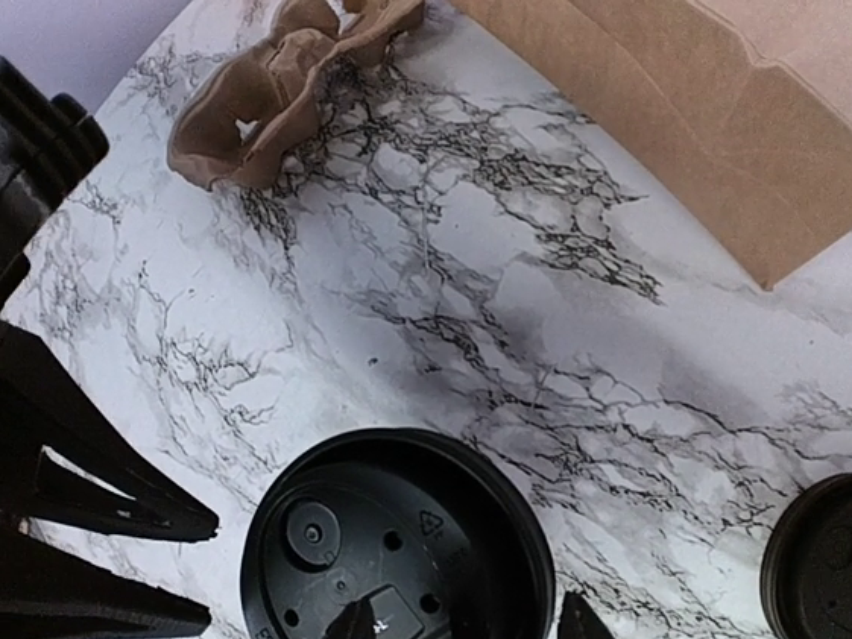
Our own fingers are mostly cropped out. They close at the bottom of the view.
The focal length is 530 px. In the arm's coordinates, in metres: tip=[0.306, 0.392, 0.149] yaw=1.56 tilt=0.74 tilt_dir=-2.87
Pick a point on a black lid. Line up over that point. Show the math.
Black lid: pixel (848, 565)
Going straight down, the gripper lands at: (480, 610)
Error right in the image ≈ 0.136 m
Error up in the image ≈ -0.017 m, after correcting for the viewing angle (in raw pixels, the point is above the landing spot)
Image right, in the arm's axes = (cos(yaw), sin(yaw)) = (cos(1.56), sin(1.56)) = (0.011, 1.000)
Image up, in the arm's axes = (-sin(yaw), cos(yaw)) = (-1.000, 0.011)
Move = error right × image right + error up × image up = 0.136 × (0.011, 1.000) + (-0.017) × (-1.000, 0.011) = (0.018, 0.136) m
Target = tip + move = (0.306, 0.392) + (0.018, 0.136) = (0.324, 0.528) m
Distance to move = √(0.018² + 0.136²) = 0.137 m
Lined up before moving (within 0.02 m)? 0.137 ≥ 0.02, so no
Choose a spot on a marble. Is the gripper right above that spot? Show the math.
Marble: pixel (463, 266)
Going straight down, the gripper lands at: (480, 610)
Error right in the image ≈ -0.032 m
Error up in the image ≈ 0.139 m
Image right, in the arm's axes = (cos(yaw), sin(yaw)) = (cos(1.56), sin(1.56)) = (0.011, 1.000)
Image up, in the arm's axes = (-sin(yaw), cos(yaw)) = (-1.000, 0.011)
Move = error right × image right + error up × image up = -0.032 × (0.011, 1.000) + 0.139 × (-1.000, 0.011) = (-0.139, -0.030) m
Target = tip + move = (0.306, 0.392) + (-0.139, -0.030) = (0.167, 0.362) m
Distance to move = √((-0.139)² + (-0.030)²) = 0.142 m
Lined up (within 0.02 m)? 0.142 ≥ 0.02, so no
